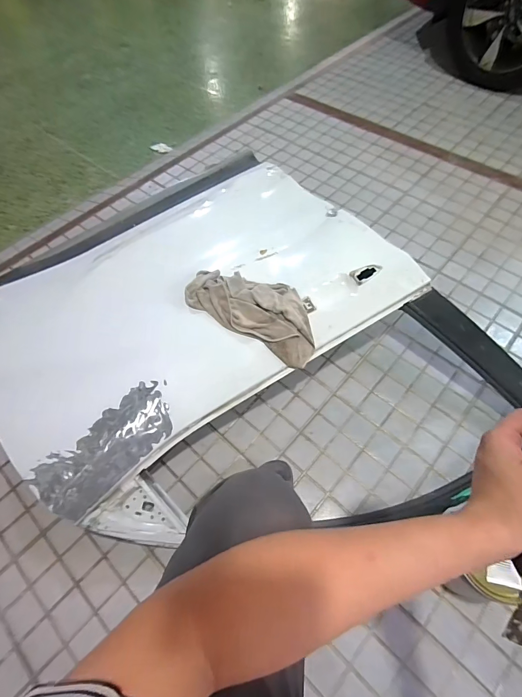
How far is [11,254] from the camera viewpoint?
1501 mm

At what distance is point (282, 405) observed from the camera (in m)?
1.039

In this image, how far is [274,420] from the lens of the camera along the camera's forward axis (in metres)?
1.015

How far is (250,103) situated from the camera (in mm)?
2217

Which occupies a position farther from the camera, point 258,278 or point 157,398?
point 258,278

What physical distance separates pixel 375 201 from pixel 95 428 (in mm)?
1385

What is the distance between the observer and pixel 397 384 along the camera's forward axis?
1058mm

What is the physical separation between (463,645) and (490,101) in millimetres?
2619

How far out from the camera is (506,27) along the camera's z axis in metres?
1.890

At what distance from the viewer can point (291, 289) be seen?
3.112 feet

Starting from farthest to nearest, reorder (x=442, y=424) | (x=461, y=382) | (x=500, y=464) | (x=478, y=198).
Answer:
1. (x=478, y=198)
2. (x=461, y=382)
3. (x=442, y=424)
4. (x=500, y=464)

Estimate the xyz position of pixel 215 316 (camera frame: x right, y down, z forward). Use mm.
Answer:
(-118, -82, 925)

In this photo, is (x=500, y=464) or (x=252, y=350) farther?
(x=252, y=350)

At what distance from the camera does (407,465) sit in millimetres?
934

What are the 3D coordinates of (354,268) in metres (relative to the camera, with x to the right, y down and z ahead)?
(0.253, -0.217, 0.966)

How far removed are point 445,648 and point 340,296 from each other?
803 millimetres

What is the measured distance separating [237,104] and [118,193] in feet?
3.710

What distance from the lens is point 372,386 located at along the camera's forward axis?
1055mm

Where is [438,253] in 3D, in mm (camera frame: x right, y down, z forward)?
(680, -362, 1363)

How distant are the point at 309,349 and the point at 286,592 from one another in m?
0.669

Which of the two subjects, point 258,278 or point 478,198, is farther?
point 478,198

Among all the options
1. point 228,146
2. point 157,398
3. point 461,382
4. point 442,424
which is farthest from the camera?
point 228,146

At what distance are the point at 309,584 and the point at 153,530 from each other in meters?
0.658
